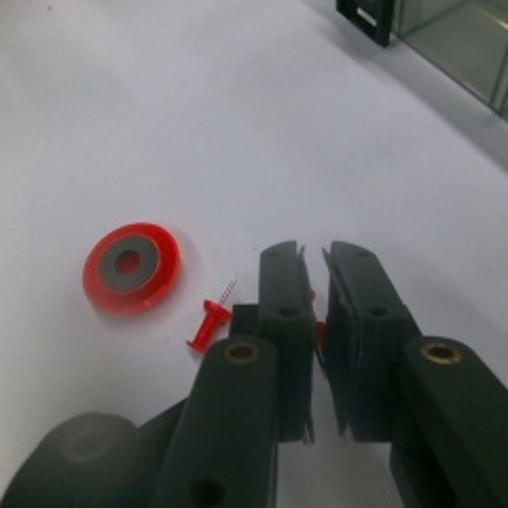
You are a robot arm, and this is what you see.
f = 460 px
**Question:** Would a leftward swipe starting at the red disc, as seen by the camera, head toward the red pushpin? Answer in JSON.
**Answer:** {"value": "no"}

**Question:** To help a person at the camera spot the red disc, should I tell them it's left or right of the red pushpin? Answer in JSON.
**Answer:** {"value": "left"}

